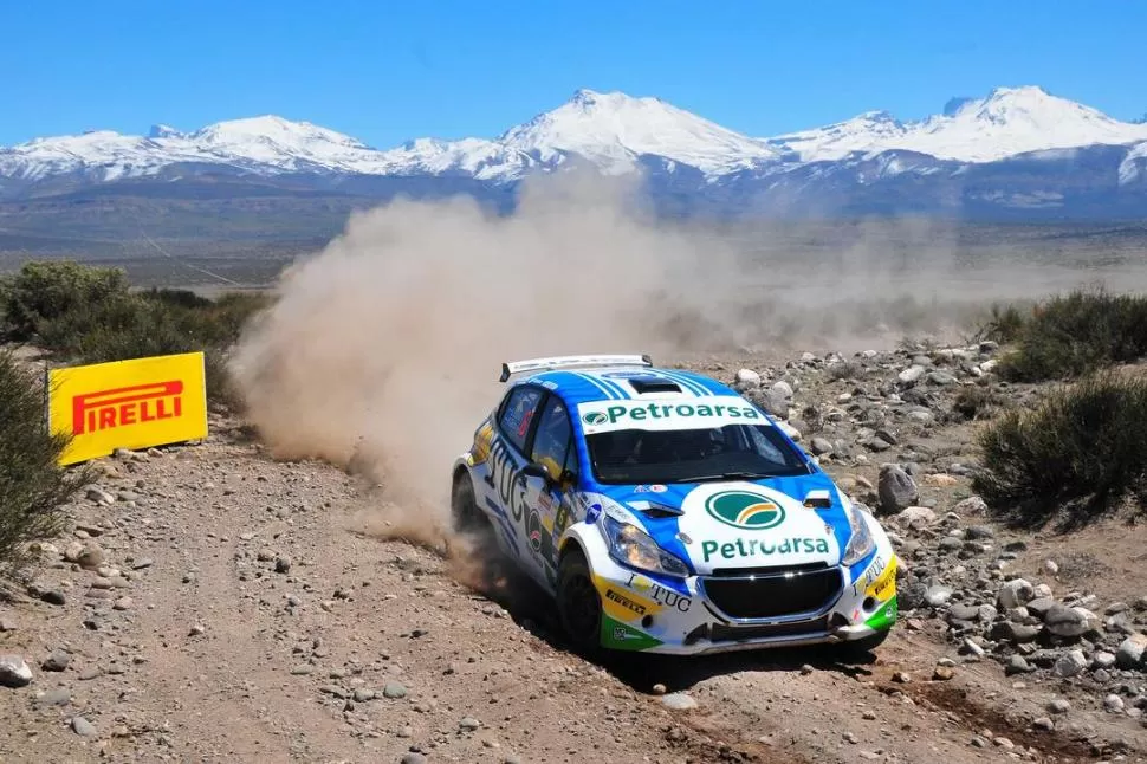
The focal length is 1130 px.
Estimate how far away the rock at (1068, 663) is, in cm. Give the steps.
Edges: (1054, 664), (1088, 663)
Actual span ~ 19.8 cm
Span in the image = sqrt((1088 - 1054)**2 + (664 - 663)**2) = 34 px
Depth = focal length * actual span / span in the image = 1130 * 19.8 / 34 = 658.1 cm
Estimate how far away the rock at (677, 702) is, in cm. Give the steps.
Edges: (661, 701), (697, 702)
Actual span ~ 19.2 cm
Span in the image = sqrt((697 - 661)**2 + (702 - 701)**2) = 36 px
Depth = focal length * actual span / span in the image = 1130 * 19.2 / 36 = 602.7 cm
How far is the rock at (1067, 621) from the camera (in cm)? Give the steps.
Edges: (1043, 621), (1090, 621)
Actual span ~ 28.9 cm
Span in the image = 1090 - 1043 = 47 px
Depth = focal length * actual span / span in the image = 1130 * 28.9 / 47 = 694.8 cm
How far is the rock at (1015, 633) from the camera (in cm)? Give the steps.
Edges: (991, 628), (1038, 637)
Actual span ~ 29.3 cm
Span in the image = sqrt((1038 - 991)**2 + (637 - 628)**2) = 48 px
Depth = focal length * actual span / span in the image = 1130 * 29.3 / 48 = 689.8 cm
